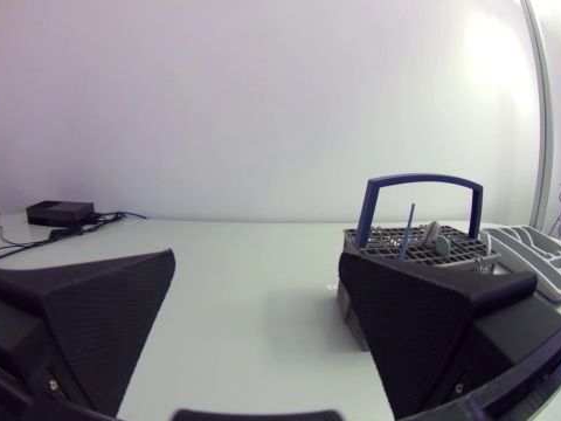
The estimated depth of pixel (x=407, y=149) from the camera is 80.4 centimeters.
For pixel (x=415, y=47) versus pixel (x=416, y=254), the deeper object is pixel (x=415, y=47).
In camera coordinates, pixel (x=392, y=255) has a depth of 30.2 centimeters.
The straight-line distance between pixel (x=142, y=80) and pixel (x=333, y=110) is 60.4 centimeters.
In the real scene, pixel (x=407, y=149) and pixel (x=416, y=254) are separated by 61.3 centimeters, point to point.
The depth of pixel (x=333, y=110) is 75.0 centimeters.
